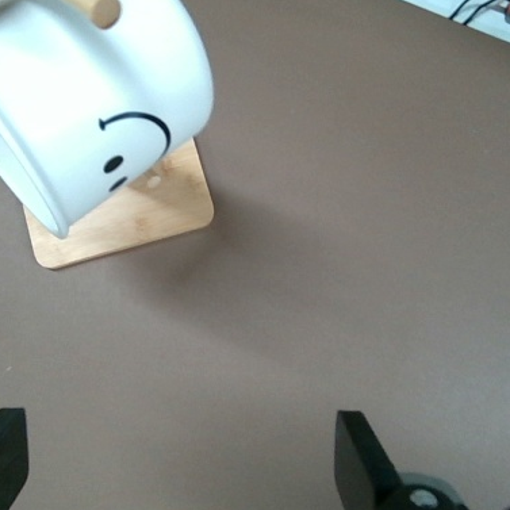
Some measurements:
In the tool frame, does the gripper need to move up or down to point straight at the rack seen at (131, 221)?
up
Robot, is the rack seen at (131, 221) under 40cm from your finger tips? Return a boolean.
true
